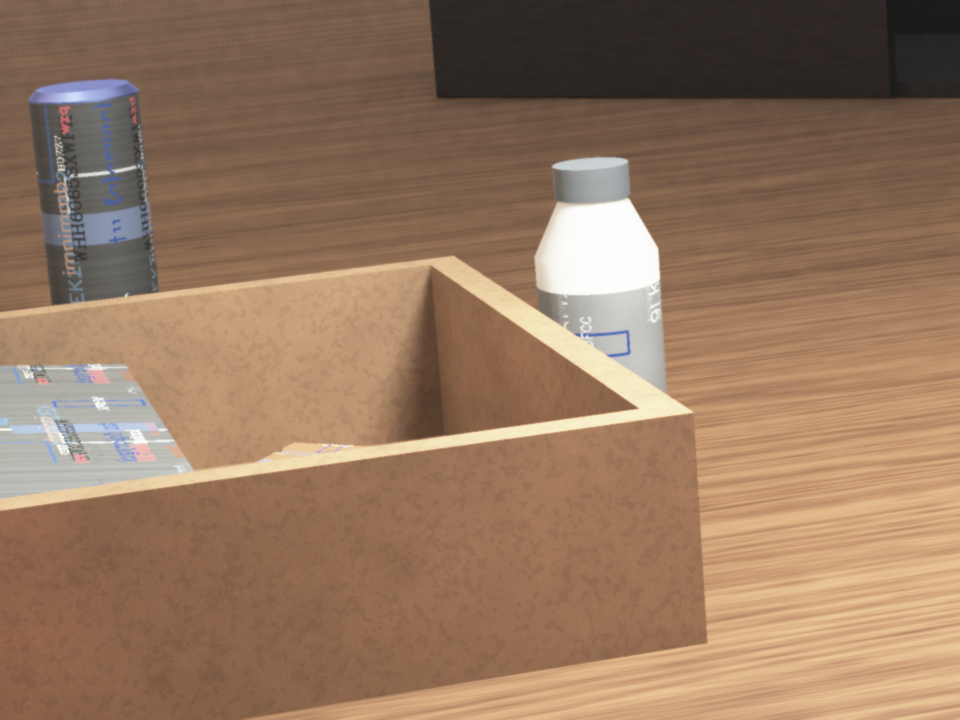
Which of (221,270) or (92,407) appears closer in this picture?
(92,407)

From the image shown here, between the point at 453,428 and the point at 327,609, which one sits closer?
the point at 327,609

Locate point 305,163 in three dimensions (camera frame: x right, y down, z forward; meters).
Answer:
(-0.125, -0.141, 1.900)

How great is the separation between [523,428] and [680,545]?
62mm

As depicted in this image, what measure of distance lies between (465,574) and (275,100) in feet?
4.918

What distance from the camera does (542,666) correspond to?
0.822m

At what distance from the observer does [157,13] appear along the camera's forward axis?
10.450 feet

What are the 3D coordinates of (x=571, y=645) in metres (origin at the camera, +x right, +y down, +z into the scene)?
(0.028, 0.088, 0.823)

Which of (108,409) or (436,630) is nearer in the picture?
(436,630)

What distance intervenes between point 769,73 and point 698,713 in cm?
130.1

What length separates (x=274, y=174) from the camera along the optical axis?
186.0cm

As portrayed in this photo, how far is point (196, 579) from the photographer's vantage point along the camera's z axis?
0.787 m

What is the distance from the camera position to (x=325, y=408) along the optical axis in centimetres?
108.7

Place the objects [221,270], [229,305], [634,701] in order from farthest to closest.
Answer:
[221,270], [229,305], [634,701]

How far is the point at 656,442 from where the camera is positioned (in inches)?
32.14

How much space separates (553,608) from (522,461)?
48mm

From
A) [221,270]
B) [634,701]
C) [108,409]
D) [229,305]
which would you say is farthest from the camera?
[221,270]

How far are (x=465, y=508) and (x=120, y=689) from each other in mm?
116

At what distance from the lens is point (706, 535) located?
3.105 ft

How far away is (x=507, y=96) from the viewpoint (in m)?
2.150

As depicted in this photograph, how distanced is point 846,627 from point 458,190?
92.3 centimetres

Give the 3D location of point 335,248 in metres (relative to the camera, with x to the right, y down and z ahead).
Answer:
(-0.085, -0.065, 1.560)

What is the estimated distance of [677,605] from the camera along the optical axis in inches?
32.64
